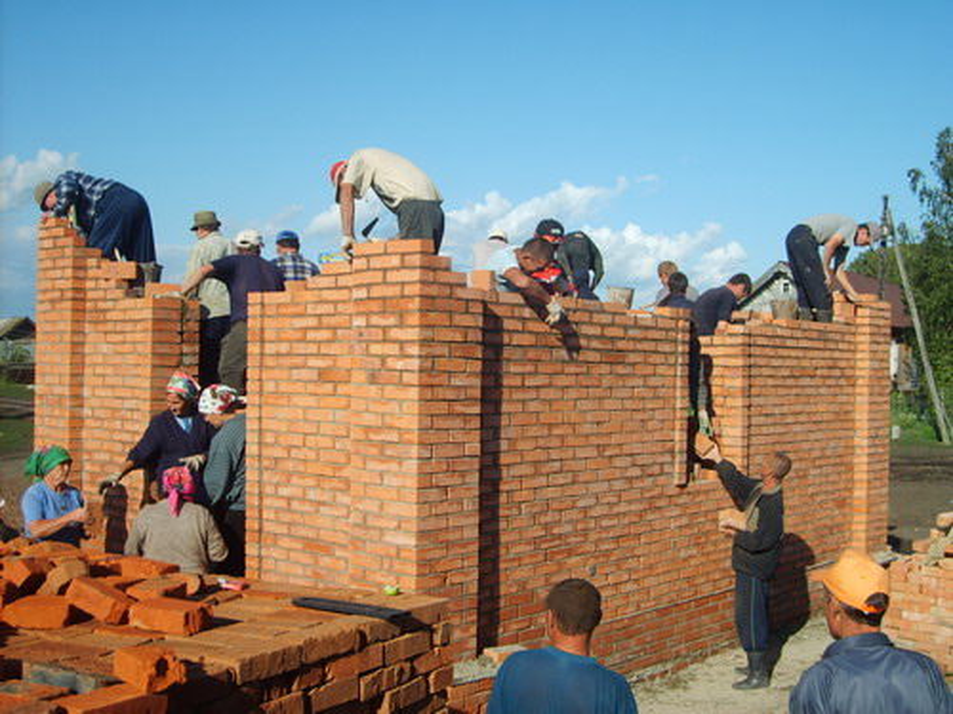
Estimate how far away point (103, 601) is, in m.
4.48
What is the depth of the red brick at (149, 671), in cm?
352.3
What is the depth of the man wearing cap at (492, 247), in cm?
815.6
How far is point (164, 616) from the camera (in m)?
4.36
